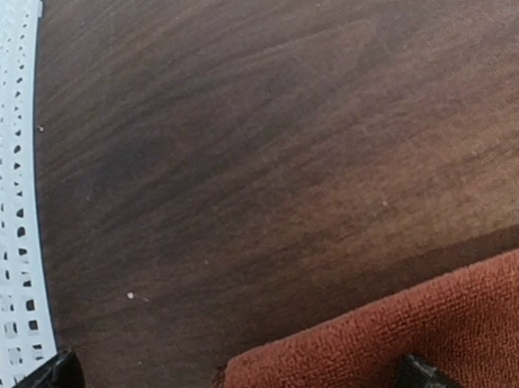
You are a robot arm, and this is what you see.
Prompt: Which side of the rust-red cloth towel near (499,322) would you tap to send it away from the middle of the picture, right or left?
Response: left

Prompt: Of two statements, 'the rust-red cloth towel near (499,322) is left of the centre' and 'the rust-red cloth towel near (499,322) is right of the centre', which is false, the second or the first?
Response: the first

